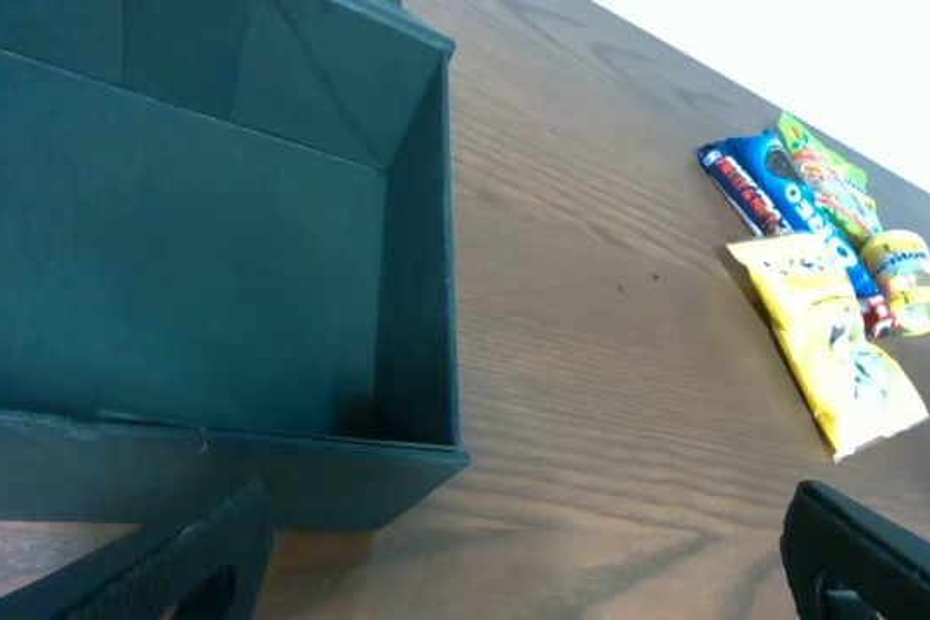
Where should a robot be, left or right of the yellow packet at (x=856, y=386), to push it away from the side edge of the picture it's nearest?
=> Right.
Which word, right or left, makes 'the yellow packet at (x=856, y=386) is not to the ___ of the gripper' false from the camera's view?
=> Right.
